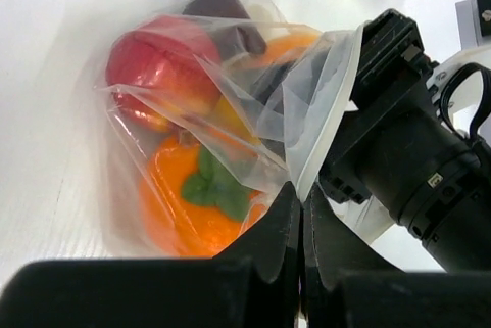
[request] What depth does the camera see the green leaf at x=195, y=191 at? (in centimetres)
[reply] That's 23.9 centimetres.
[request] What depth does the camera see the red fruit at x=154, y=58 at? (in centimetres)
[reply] That's 22.1 centimetres.
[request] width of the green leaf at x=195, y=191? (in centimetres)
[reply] Somewhere near 1.9 centimetres.
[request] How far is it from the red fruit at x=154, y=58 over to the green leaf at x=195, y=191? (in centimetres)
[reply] 8.0 centimetres or so.
